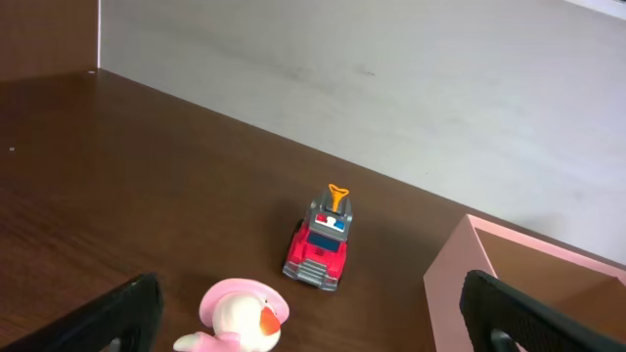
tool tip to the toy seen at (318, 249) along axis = 17.8 cm
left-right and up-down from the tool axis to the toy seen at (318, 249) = right 0.5 cm and down 13.0 cm
